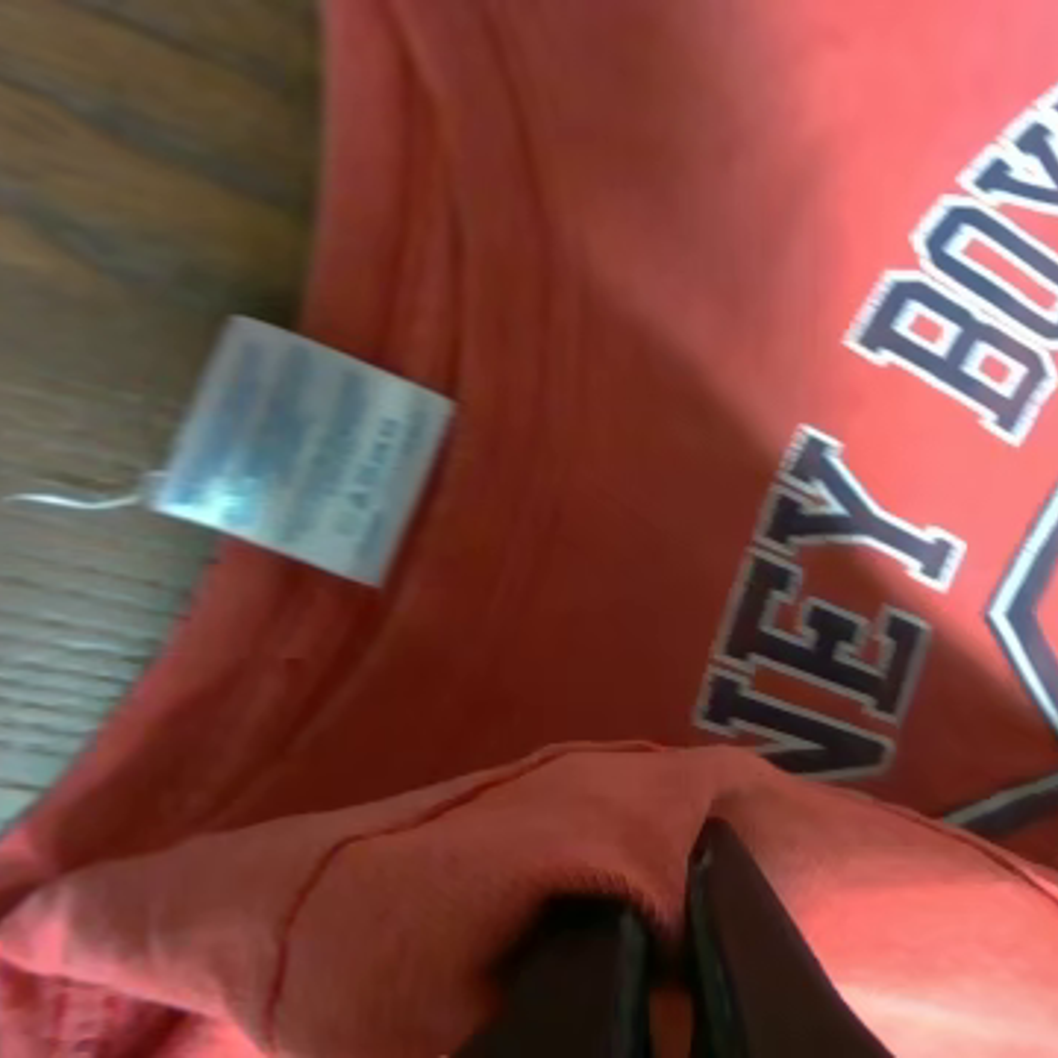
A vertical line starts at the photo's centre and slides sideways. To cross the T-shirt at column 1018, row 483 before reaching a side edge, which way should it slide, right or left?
right
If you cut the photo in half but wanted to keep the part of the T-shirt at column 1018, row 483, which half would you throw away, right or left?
left
